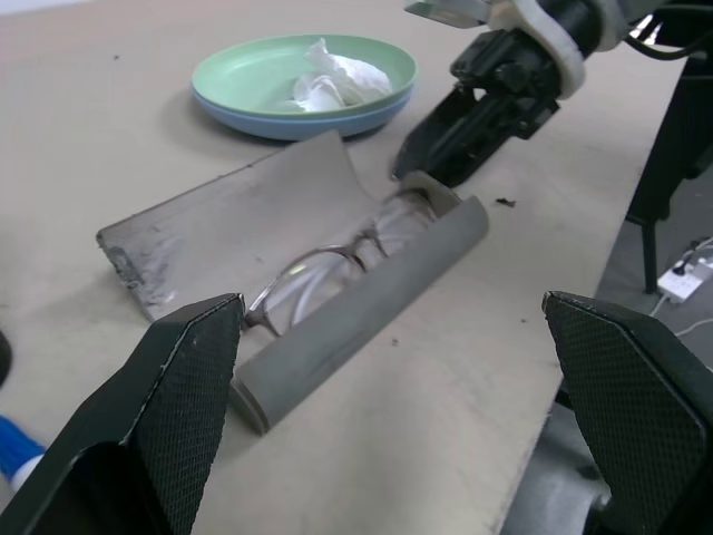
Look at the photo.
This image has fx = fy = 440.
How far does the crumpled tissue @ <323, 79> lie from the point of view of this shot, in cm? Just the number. 33.0
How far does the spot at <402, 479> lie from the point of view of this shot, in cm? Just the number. 15.5
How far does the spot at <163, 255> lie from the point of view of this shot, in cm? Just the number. 20.5
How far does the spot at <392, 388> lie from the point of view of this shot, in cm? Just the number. 18.2
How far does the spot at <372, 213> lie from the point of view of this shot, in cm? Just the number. 25.4
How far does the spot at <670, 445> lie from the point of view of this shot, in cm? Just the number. 6.1
